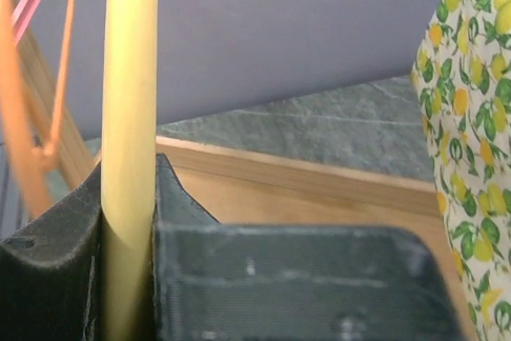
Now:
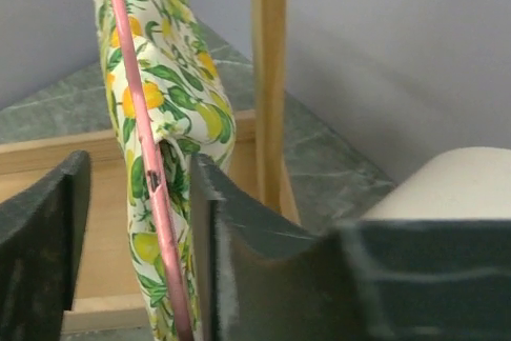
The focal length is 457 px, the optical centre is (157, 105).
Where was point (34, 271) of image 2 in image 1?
on the gripper
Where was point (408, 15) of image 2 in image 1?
out of view
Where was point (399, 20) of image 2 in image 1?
out of view
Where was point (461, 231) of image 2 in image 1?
on the gripper
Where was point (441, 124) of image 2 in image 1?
out of view
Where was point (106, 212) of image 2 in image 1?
hidden
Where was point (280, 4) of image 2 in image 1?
out of view
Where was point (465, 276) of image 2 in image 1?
on the gripper
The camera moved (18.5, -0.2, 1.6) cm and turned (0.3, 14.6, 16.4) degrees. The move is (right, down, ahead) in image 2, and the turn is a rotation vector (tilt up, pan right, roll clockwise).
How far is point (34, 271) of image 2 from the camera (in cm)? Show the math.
In image 1: it moves with the camera, so can't triangulate
Depth ≈ 8.2 cm
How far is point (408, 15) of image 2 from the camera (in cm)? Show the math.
In image 1: out of view, so can't triangulate
Depth ≈ 42.5 cm
